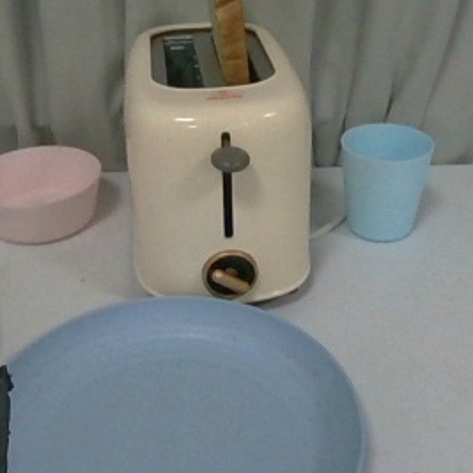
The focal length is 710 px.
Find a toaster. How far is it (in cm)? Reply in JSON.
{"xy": [220, 155], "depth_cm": 44.9}
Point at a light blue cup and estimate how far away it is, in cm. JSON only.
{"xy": [394, 190], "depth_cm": 58.3}
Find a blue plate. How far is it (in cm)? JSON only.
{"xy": [188, 429], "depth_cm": 42.5}
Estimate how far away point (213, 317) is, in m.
0.49
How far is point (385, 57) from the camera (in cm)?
65.3
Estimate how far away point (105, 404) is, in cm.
44.2
